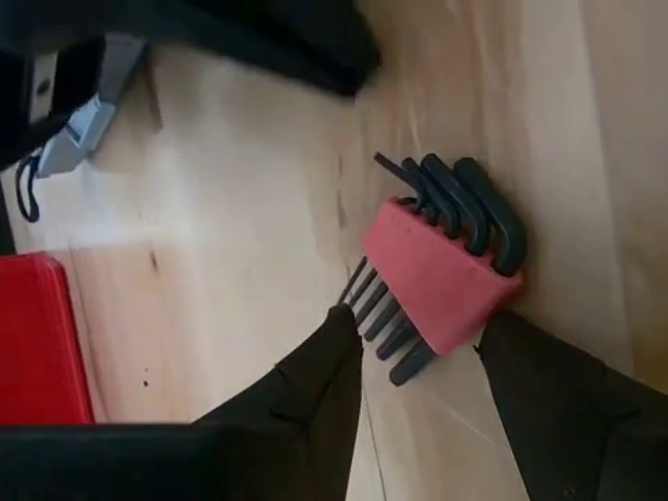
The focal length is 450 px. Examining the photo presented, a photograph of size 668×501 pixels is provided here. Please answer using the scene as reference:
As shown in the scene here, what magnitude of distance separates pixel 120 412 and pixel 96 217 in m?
0.124

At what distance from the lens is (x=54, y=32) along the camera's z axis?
10.4 centimetres

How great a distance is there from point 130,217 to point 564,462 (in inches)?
8.85

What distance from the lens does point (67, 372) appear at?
0.355 m

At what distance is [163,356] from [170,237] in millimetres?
66

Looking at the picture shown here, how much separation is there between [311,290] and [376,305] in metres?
0.026

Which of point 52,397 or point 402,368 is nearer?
point 402,368

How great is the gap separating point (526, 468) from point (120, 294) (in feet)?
0.790

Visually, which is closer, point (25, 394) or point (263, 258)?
point (263, 258)

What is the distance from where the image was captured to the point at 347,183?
122 millimetres

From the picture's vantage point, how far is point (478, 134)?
9.3 centimetres

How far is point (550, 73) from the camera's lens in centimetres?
8.0

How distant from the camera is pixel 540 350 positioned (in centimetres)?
7.8

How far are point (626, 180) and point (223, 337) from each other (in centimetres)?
15.3

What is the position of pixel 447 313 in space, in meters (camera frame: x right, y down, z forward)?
(0.025, 0.014, 0.099)

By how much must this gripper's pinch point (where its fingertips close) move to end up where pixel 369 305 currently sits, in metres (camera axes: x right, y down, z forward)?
(-0.012, -0.005, 0.015)

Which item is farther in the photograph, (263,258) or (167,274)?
(167,274)

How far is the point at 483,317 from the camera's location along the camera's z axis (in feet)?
0.309

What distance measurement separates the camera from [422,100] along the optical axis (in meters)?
0.101

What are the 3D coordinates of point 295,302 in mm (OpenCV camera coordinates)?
(-12, 17, 147)

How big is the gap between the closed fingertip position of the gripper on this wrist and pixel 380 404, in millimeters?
30

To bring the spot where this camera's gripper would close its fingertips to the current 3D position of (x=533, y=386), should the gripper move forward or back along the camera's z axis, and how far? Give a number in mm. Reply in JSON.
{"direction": "back", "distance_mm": 32}

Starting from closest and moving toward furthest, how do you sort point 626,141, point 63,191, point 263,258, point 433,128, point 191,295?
point 626,141 → point 433,128 → point 263,258 → point 191,295 → point 63,191

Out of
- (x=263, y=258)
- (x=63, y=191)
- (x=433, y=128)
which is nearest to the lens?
(x=433, y=128)

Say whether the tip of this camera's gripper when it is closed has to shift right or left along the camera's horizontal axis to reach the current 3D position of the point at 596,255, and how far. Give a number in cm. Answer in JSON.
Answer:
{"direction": "right", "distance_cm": 2.7}

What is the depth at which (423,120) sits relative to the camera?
0.102 meters

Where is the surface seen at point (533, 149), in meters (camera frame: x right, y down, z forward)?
(0.039, -0.020, 0.084)
